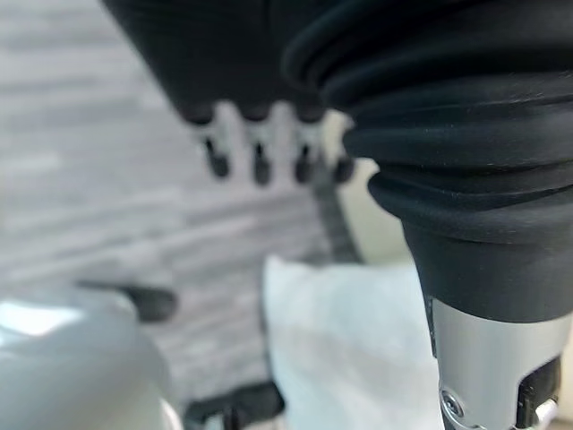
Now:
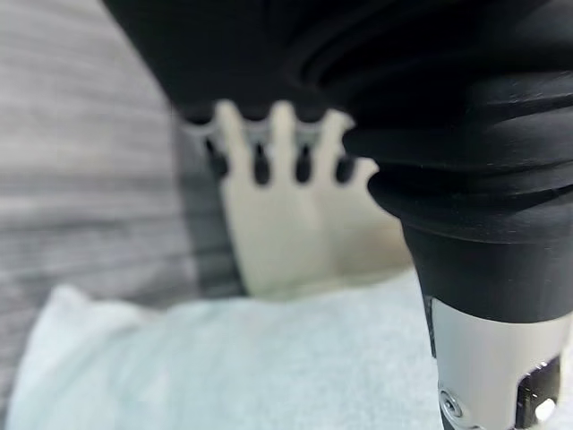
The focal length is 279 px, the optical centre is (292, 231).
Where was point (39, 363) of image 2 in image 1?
[274, 289]
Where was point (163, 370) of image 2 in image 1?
[331, 289]
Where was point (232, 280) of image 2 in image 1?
[349, 252]
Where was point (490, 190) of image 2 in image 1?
on the gripper
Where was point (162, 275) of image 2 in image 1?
[313, 248]
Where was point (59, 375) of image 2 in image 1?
[286, 293]
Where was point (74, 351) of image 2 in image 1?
[289, 284]
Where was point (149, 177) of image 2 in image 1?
[299, 191]
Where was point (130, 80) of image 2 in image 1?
[281, 130]
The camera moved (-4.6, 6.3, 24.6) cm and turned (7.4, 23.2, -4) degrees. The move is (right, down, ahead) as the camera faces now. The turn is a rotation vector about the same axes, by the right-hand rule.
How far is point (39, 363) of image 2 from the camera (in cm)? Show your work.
Match in image 1: (274, 289)
Lens distortion: small
Corrected for the turn = (274, 289) rotated by (-7.4, -23.2, 4) degrees = (141, 332)
Disparity in x = 141 - 39 = 102 px
Pixels from centre = 141 - 292 = -151 px
Depth = (focal length * move right - pixels from centre * move ahead) / disparity = (279 * (-4.6) - (-151) * 24.6) / 102 = (-1283.4 - (-3714.6)) / 102 = 2431.2 / 102 = 23.8 cm
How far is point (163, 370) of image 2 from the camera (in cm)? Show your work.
Match in image 1: (331, 289)
Lens distortion: small
Corrected for the turn = (331, 289) rotated by (-7.4, -23.2, 4) degrees = (209, 329)
Disparity in x = 209 - 163 = 46 px
Pixels from centre = 209 - 292 = -83 px
Depth = (focal length * move right - pixels from centre * move ahead) / disparity = (279 * (-4.6) - (-83) * 24.6) / 46 = (-1283.4 - (-2041.8)) / 46 = 758.4 / 46 = 16.5 cm
